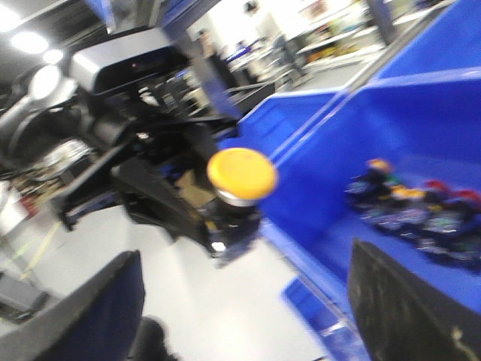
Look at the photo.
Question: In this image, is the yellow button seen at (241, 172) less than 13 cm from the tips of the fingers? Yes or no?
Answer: Yes.

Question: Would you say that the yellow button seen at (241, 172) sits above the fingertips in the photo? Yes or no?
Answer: Yes.

